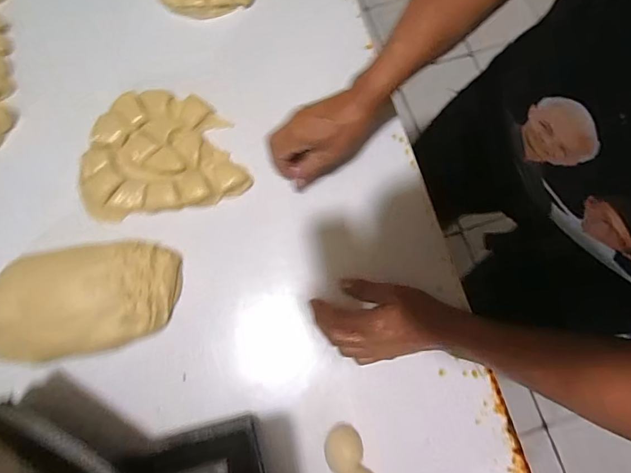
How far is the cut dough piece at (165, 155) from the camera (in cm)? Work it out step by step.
Edge pixels: (78, 182), (253, 182)
Real size ≈ 24.1 cm
Apparent size = 253 - 78 = 175 px
Focal length ≈ 410 px
Distance from the camera = focal length * real size / apparent size = 410 * 24.1 / 175 = 56.5 cm
